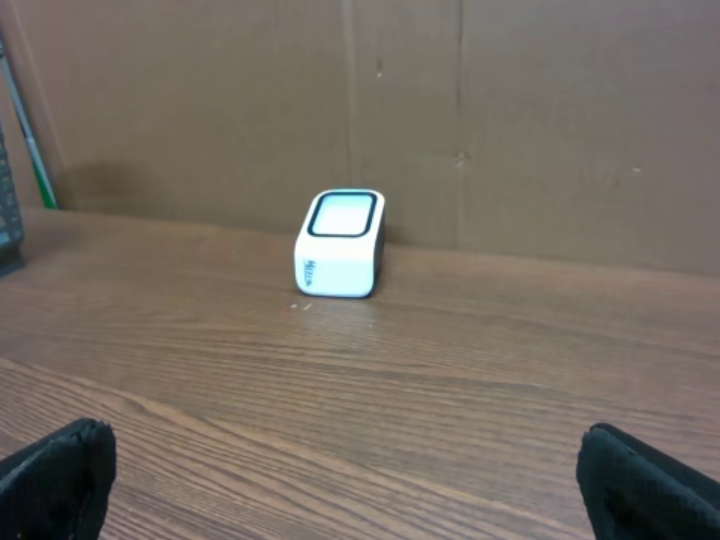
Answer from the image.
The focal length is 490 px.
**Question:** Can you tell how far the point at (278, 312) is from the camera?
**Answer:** 20.6 in.

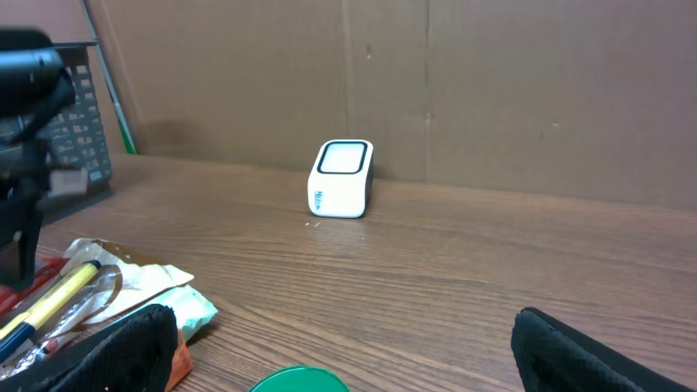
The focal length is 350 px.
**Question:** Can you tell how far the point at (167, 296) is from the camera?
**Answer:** 14.0 in.

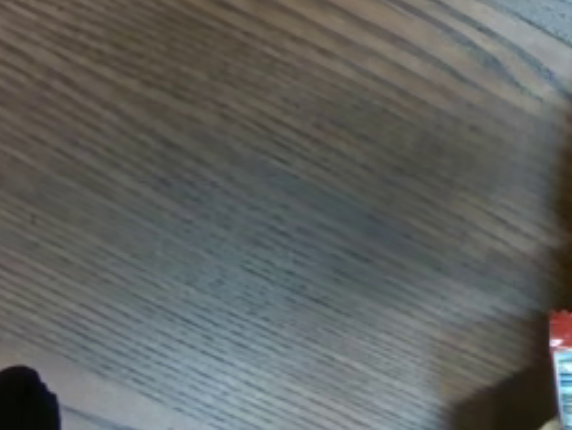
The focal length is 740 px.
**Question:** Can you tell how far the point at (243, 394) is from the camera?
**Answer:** 9.9 in.

